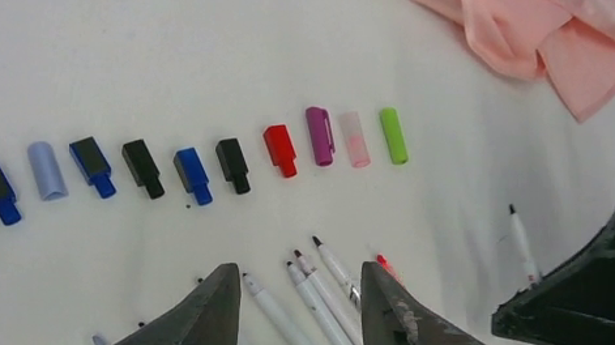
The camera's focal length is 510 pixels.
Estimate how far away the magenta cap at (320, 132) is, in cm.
35.4
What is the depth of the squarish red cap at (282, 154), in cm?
32.1
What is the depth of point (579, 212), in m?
0.435
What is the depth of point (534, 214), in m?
0.411
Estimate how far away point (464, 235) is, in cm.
37.2
